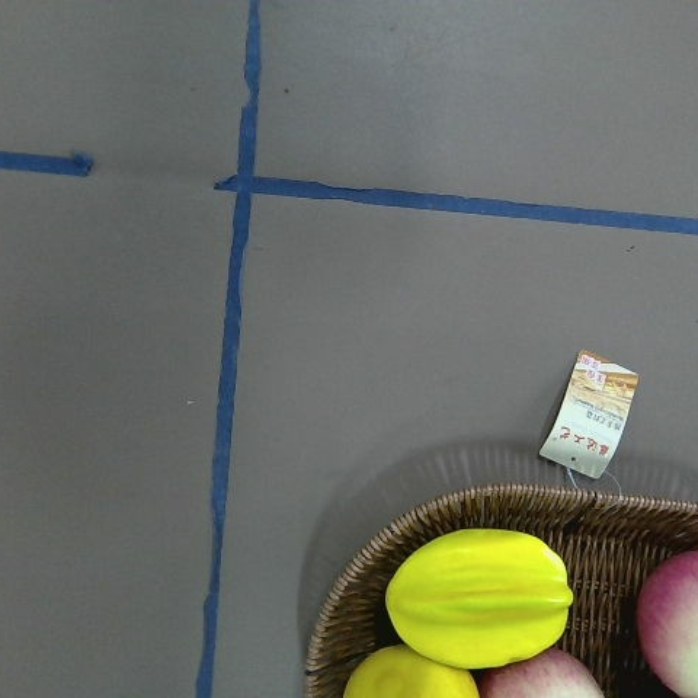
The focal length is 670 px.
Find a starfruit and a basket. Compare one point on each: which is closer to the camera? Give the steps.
Starfruit: pixel (482, 596), depth ≈ 35.5 cm
Basket: pixel (611, 538), depth ≈ 41.9 cm
Depths: 35.5 < 41.9
Closer: starfruit
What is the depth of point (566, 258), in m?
0.422
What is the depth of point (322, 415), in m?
0.412
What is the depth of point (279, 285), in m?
0.407
